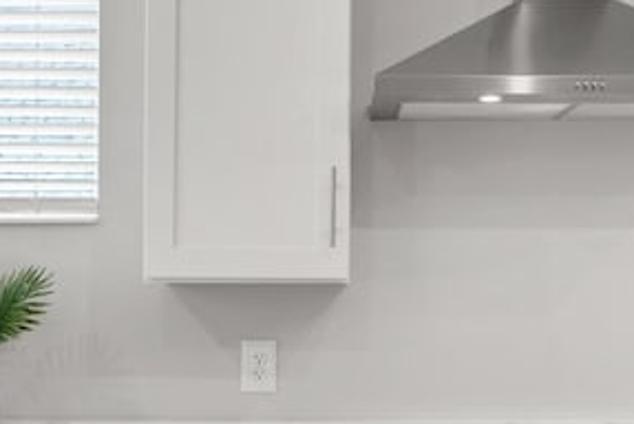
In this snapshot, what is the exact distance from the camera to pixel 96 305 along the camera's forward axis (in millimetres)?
2891

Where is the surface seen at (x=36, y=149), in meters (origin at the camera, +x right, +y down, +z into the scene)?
(-0.62, -0.14, 2.92)

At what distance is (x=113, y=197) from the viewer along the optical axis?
2901mm

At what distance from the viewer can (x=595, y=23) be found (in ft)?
8.63

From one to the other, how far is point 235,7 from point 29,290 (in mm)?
737

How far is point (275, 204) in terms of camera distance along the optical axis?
8.47ft

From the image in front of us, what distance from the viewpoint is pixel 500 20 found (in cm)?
267

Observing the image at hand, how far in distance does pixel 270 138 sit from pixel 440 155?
47cm

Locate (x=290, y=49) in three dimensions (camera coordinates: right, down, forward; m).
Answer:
(-0.05, -0.32, 2.59)

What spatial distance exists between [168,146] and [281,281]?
0.35 meters

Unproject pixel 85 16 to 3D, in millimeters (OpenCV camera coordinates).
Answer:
(-517, -435, 2928)

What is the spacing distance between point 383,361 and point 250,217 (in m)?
0.51

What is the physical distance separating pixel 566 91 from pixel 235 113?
65 cm

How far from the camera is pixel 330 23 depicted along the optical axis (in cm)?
259

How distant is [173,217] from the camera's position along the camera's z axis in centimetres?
258

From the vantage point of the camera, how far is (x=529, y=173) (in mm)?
2877

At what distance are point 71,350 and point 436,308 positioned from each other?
2.67 feet

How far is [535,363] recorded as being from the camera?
286 cm
